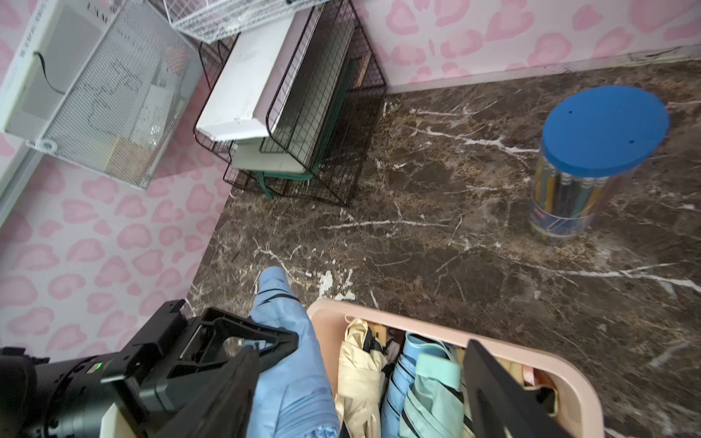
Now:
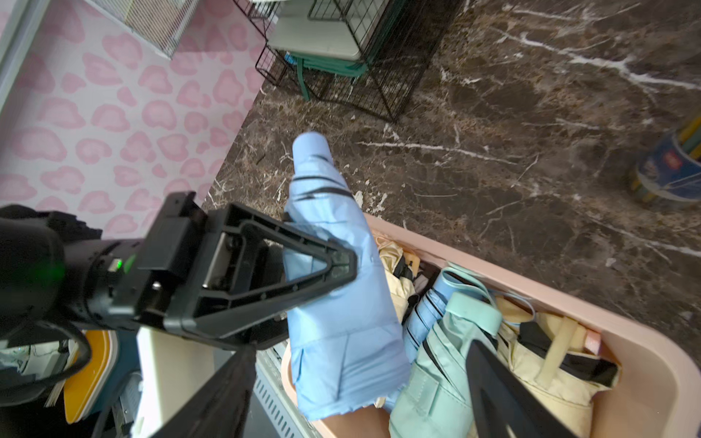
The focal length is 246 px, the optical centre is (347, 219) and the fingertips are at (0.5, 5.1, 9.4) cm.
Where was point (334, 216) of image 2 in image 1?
[284, 312]
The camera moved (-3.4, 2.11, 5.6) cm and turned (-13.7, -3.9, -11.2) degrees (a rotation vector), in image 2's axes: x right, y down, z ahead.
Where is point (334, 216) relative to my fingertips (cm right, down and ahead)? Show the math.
Match in image 1: (284, 312)
Lens distortion: small
Corrected for the turn = (284, 312) rotated by (13.7, 3.9, 11.2) degrees = (294, 237)
Shift in x = 294 − 334 = -40 px
Pixels from centre = 294 − 347 = -53 px
Depth = (focal length × move right − pixels from centre × move ahead) / shift = (246 × (-3.4) − (-53) × 5.6) / (-40) = (-836.4 − (-296.8)) / (-40) = -539.6 / (-40) = 13.5 cm
Right of the camera = (x − centre x) × depth / focal length = (334 − 347) × 13.5 / 246 = -0.7 cm
Down from the camera = (y − centre y) × depth / focal length = (216 − 219) × 13.5 / 246 = -0.2 cm
From the fingertips = (right, down, depth) − fingertips = (-0.7, -0.2, 13.5) − (0.5, 5.1, 9.4) = (-1.2, -5.3, 4.1) cm
Between the fingers? no
